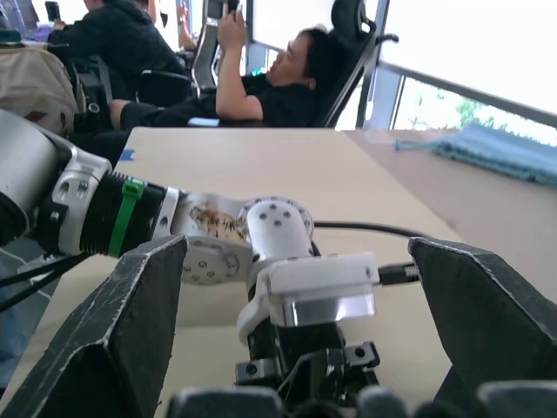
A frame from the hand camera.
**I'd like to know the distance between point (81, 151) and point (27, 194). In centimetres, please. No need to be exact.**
4 centimetres

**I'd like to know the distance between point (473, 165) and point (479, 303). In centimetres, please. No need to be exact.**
58 centimetres

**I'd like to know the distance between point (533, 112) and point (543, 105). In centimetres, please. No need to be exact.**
2 centimetres

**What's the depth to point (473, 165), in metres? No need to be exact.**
0.57 metres

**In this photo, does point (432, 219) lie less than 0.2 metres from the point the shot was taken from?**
no

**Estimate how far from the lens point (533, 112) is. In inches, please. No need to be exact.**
33 inches

